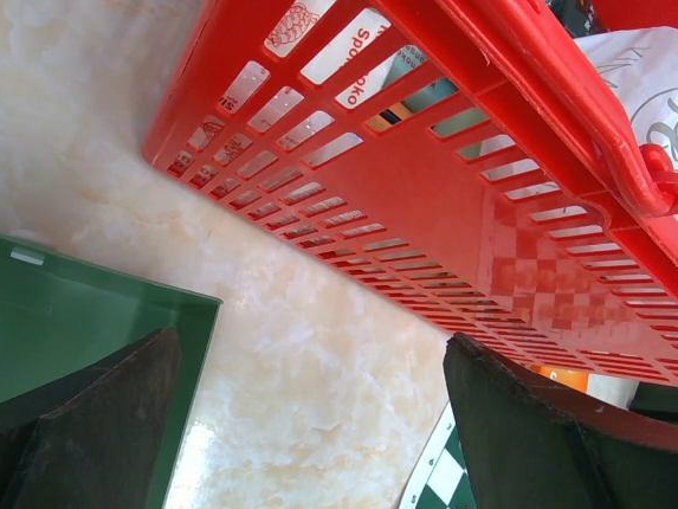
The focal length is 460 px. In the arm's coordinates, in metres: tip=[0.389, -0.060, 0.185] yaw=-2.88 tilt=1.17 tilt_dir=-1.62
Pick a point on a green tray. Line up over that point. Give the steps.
Green tray: at (19, 314)
Where the gripper would land: (150, 359)
Error right in the picture: about -0.073 m
Error up in the picture: about 0.023 m
Picture right, in the arm's axes = (cos(yaw), sin(yaw)) = (cos(-2.88), sin(-2.88)) = (-0.966, -0.259)
Picture up, in the arm's axes = (-sin(yaw), cos(yaw)) = (0.259, -0.966)
Move = error right * picture right + error up * picture up = -0.073 * (-0.966, -0.259) + 0.023 * (0.259, -0.966) = (0.076, -0.003) m
New position = tip + move = (0.389, -0.060) + (0.076, -0.003) = (0.465, -0.063) m
Distance to move = sqrt(0.076^2 + (-0.003)^2) = 0.076 m
Lined up before moving (within 0.02 m)? 0.076 >= 0.02, so no
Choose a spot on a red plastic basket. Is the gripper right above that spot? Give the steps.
Red plastic basket: at (402, 213)
Where the gripper would land: (150, 359)
Error right in the picture: about 0.078 m
Error up in the picture: about 0.070 m
Picture right, in the arm's axes = (cos(yaw), sin(yaw)) = (cos(-2.88), sin(-2.88)) = (-0.966, -0.259)
Picture up, in the arm's axes = (-sin(yaw), cos(yaw)) = (0.259, -0.966)
Move = error right * picture right + error up * picture up = 0.078 * (-0.966, -0.259) + 0.070 * (0.259, -0.966) = (-0.057, -0.088) m
New position = tip + move = (0.389, -0.060) + (-0.057, -0.088) = (0.332, -0.148) m
Distance to move = sqrt((-0.057)^2 + (-0.088)^2) = 0.105 m
Lined up (within 0.02 m)? 0.105 >= 0.02, so no
